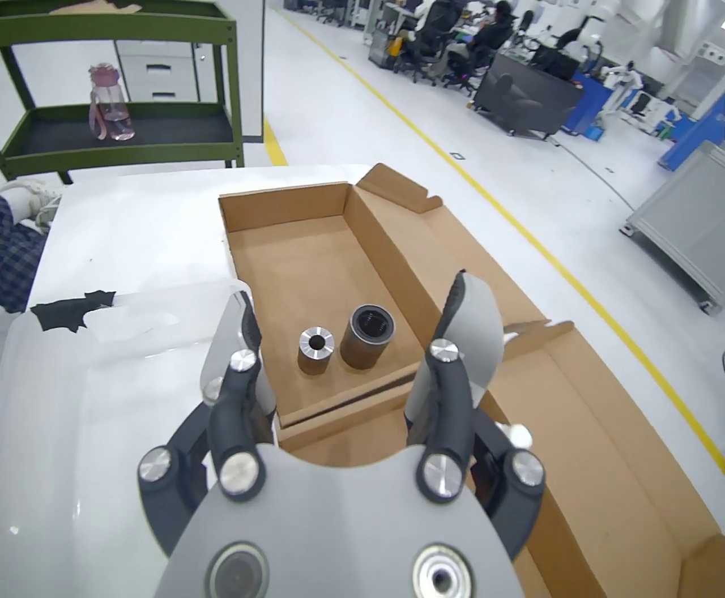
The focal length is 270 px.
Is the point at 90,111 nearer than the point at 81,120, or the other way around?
the point at 90,111

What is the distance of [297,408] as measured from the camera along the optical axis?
0.298m

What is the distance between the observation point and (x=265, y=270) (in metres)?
0.401

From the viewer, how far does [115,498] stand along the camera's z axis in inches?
9.05

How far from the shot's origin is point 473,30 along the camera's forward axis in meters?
3.196

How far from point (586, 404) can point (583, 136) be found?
213.41 inches

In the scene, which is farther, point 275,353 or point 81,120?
point 81,120

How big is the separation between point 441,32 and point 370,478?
14.973ft

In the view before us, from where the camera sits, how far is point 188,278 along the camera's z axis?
37.8cm

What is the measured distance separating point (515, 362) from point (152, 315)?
0.422 m

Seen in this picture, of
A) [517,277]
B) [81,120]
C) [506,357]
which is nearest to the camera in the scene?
[506,357]

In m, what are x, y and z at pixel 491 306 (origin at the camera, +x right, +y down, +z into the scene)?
(0.050, 0.007, 0.095)

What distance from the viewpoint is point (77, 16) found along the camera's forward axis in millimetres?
490

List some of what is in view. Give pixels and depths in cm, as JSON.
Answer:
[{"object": "darker sleeve", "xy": [366, 336], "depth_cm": 29.0}, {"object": "steel bush", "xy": [316, 351], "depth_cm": 29.2}]

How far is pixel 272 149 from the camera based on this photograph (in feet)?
5.769

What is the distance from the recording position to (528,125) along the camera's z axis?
2910mm

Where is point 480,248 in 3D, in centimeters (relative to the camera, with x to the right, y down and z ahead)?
(26.1, -8.0, 53.7)

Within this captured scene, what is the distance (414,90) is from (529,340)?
3.851m
